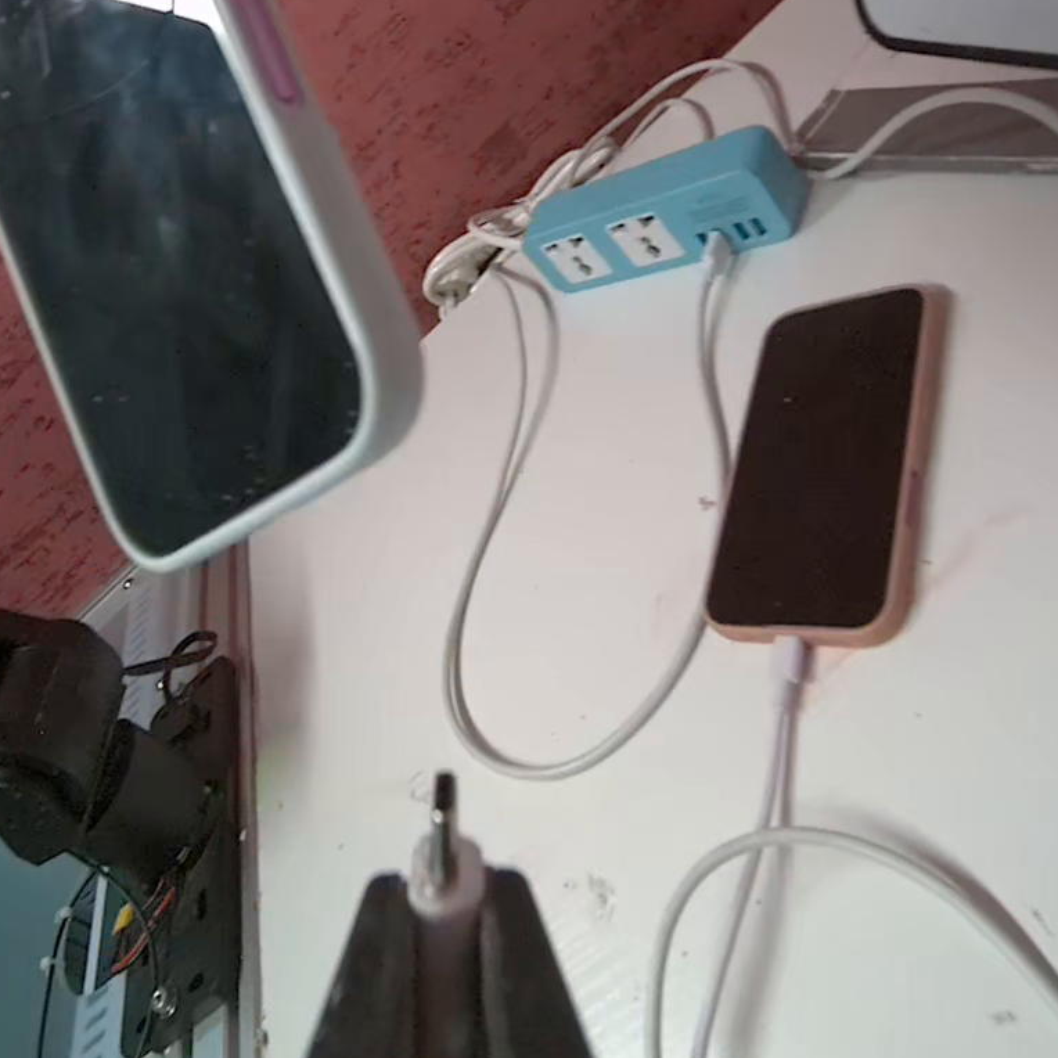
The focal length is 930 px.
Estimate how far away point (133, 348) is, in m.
0.153
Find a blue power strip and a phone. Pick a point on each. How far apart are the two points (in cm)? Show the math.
Blue power strip: pixel (632, 225), depth ≈ 51.8 cm
Phone: pixel (834, 443), depth ≈ 37.3 cm
Difference in the image plane ≈ 11.8 cm
Depth difference = 51.8 − 37.3 = 14.5 cm
Total distance = √(difference in the image plane² + depth difference²) = √(11.8² + 14.5²) = 18.7 cm
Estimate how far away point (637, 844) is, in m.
0.339
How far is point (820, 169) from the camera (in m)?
0.477
